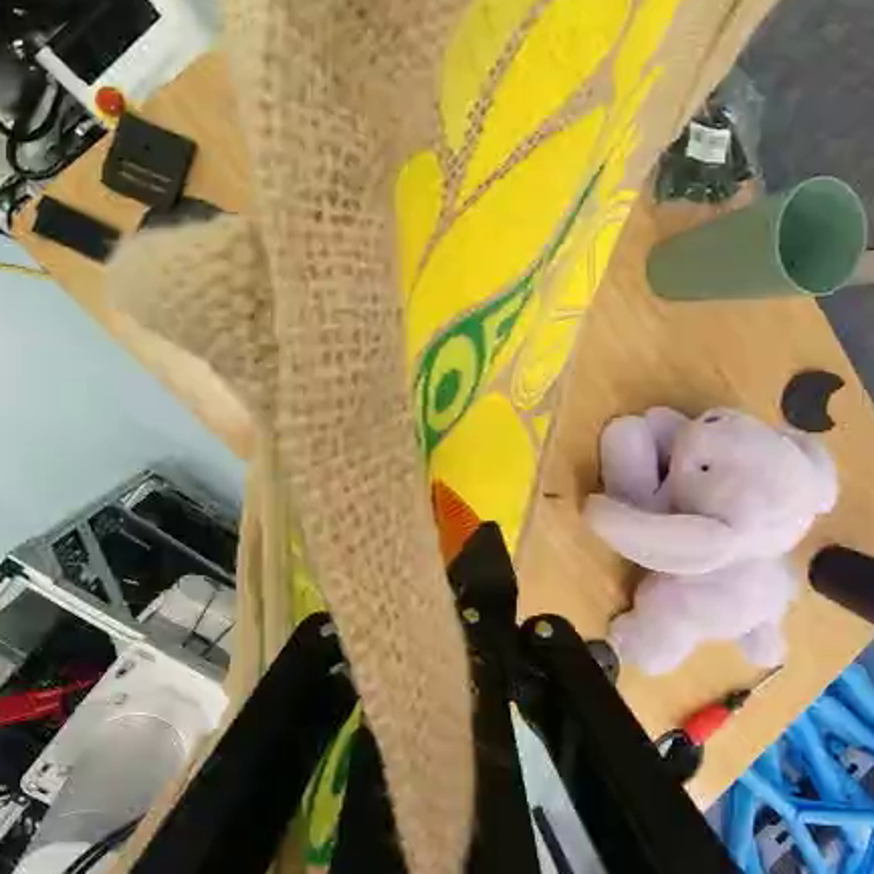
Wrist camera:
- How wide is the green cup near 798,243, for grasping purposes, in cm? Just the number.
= 7.6
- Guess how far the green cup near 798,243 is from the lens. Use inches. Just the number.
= 16.7
